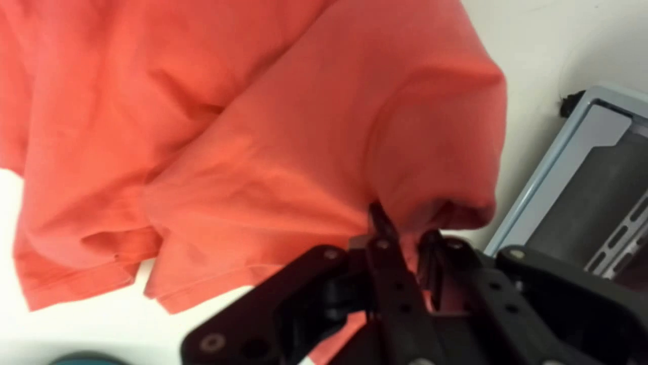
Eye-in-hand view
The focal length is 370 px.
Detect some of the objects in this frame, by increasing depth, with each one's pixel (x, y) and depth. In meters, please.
1. gray plastic box: [584, 205]; 0.241 m
2. small black object: [569, 103]; 0.269 m

